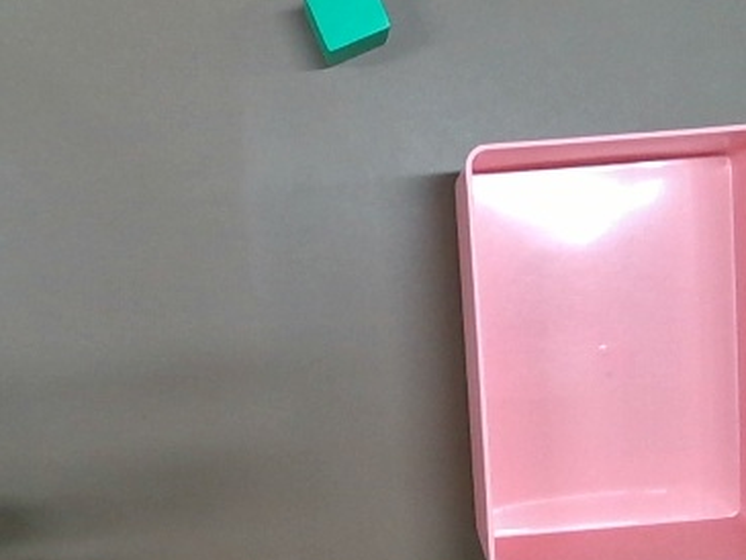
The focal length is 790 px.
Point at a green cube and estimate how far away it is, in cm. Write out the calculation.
Location: (344, 3)
Opposite edges: (313, 27), (380, 1)
Apparent size = sqrt((380 - 313)^2 + (27 - 1)^2) = 72 px
Physical size: about 5.1 cm
Distance from the camera = focal length * physical size / apparent size = 790 * 5.1 / 72 = 56.0 cm
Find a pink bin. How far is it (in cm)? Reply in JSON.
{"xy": [642, 268], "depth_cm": 63.0}
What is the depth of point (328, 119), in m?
0.620
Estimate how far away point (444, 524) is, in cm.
65.4
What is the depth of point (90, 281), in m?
0.631
